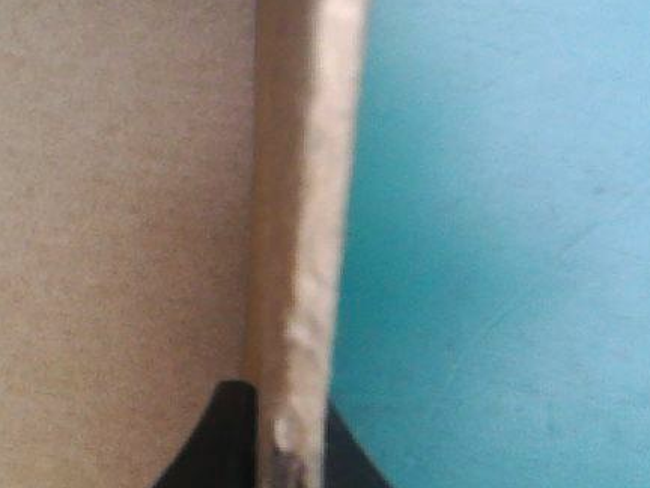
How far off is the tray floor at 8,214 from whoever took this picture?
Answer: 17 cm.
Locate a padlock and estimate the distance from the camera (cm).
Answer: Not in the image.
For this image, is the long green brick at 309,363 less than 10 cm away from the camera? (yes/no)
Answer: Long green brick not found.
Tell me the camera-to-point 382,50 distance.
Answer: 17 cm.
